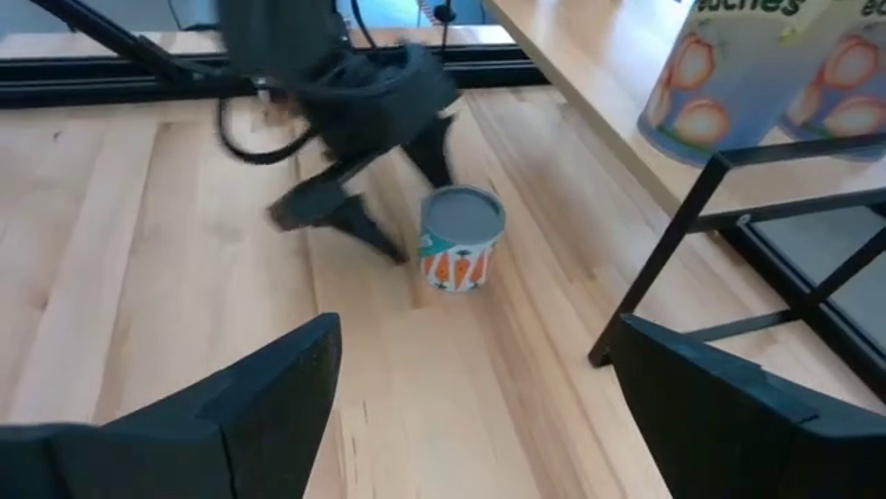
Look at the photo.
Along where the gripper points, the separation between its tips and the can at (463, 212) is 24.0cm.
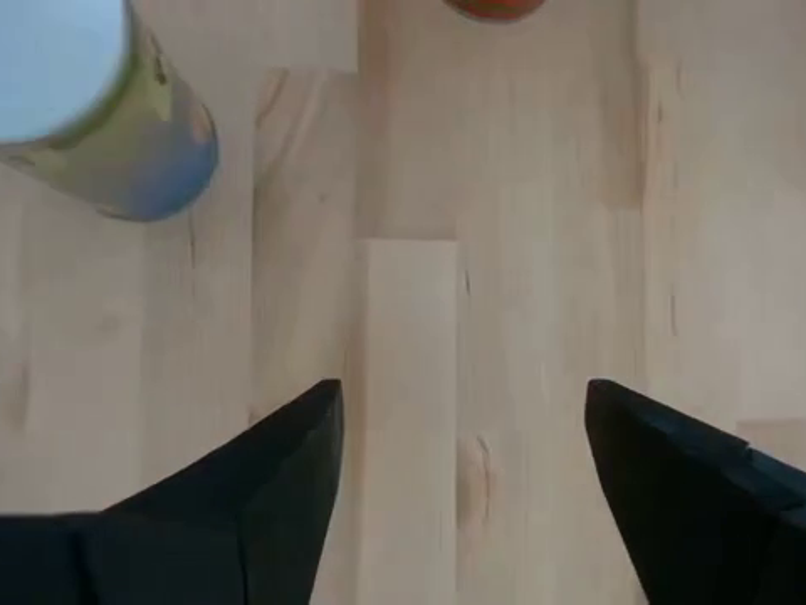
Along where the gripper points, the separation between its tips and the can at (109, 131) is 7.5cm.
